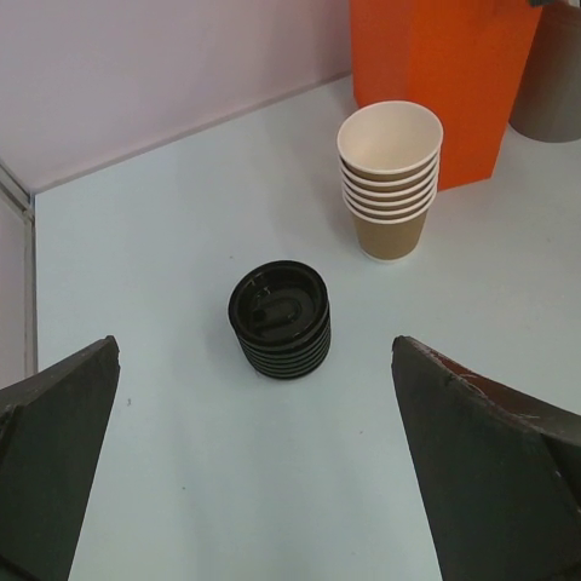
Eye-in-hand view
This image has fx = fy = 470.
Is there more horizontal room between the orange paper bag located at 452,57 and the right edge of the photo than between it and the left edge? No
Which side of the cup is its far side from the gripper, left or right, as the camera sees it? Right
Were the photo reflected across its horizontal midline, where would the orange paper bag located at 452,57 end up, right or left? Right
